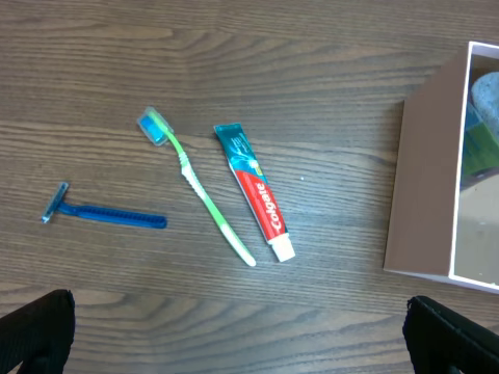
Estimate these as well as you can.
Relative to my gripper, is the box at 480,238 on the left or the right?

Right

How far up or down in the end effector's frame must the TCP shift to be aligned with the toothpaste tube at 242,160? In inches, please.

Down 2 in

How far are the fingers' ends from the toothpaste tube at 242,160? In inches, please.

9 in

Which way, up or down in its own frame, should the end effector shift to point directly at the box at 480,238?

Down

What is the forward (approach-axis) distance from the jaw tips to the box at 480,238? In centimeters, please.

21 cm

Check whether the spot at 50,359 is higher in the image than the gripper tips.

No

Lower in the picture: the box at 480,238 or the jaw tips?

The jaw tips

